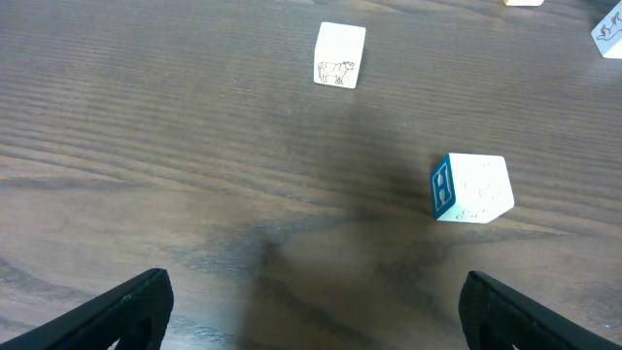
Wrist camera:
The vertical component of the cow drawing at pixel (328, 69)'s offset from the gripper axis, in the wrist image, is 43 millimetres up.
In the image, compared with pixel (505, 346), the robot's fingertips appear higher.
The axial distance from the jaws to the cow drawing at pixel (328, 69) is 153 millimetres.
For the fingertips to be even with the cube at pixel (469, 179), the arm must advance 77 millimetres.
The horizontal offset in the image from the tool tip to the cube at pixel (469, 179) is 83 millimetres right.
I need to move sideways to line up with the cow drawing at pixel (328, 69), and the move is 11 millimetres right.
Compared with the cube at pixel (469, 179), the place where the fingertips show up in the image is lower.
